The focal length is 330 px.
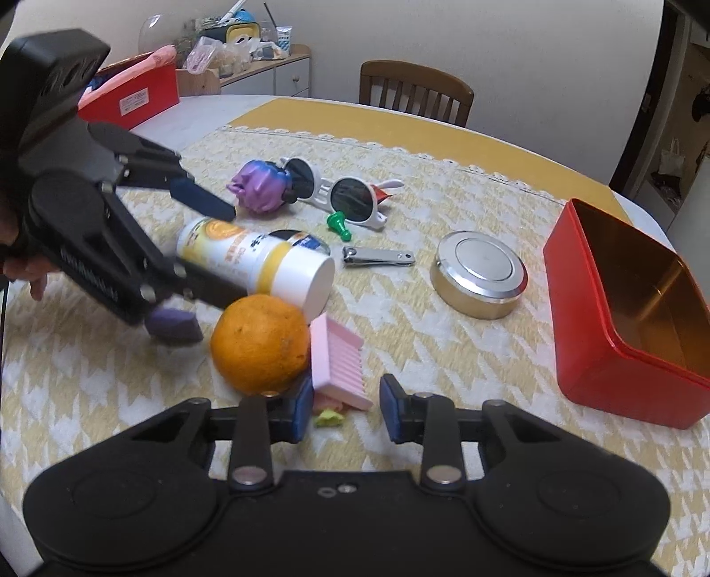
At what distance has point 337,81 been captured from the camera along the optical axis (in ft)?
3.485

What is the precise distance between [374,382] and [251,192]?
185 mm

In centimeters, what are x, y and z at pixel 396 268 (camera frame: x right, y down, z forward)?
(3.8, -2.7, 25.5)

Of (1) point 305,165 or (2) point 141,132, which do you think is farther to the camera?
(2) point 141,132

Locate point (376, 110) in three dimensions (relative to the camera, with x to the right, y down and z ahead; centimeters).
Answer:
(5.3, -34.6, 52.3)

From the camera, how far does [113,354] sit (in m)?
0.184

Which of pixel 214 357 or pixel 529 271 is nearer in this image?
pixel 214 357

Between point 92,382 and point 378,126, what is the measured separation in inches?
19.43

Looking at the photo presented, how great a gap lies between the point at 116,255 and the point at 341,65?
125.2 cm

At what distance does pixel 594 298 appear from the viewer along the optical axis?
170 millimetres

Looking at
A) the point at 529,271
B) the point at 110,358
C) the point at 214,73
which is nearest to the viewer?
the point at 110,358

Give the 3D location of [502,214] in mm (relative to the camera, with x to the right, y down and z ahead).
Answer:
(170, -97, 325)

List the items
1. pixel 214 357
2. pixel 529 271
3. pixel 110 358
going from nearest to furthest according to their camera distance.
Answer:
1. pixel 214 357
2. pixel 110 358
3. pixel 529 271

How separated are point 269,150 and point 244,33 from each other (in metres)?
0.813

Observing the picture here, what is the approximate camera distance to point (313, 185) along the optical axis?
29.2 cm

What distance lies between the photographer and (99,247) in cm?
11.3

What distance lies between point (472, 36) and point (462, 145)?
0.798 metres

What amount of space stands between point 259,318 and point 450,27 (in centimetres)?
121.3

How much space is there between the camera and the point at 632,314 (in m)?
0.238

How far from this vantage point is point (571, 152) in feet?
3.176

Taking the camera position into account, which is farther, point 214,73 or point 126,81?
point 214,73

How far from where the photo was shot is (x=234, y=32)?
72.4 cm

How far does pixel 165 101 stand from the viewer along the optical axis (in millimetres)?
544
